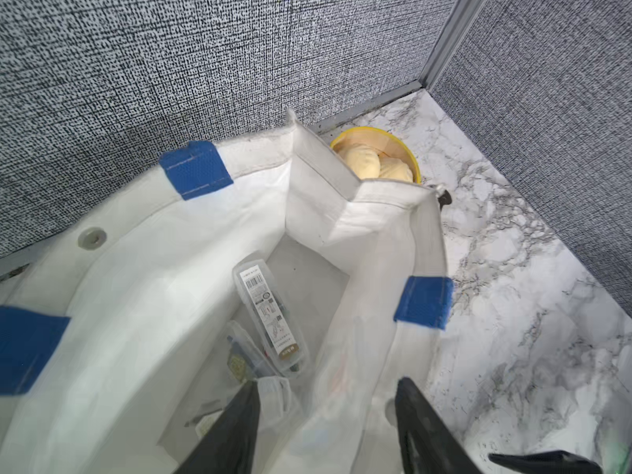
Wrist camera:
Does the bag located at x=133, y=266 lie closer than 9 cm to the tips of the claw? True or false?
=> False.
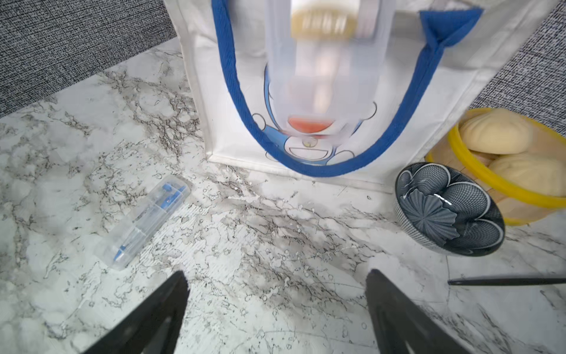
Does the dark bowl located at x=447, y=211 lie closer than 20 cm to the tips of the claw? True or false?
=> False.
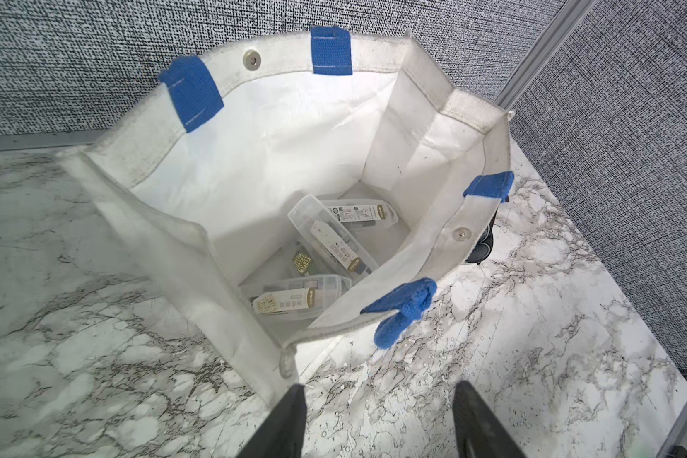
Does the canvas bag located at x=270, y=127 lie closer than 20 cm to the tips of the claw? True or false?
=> False.
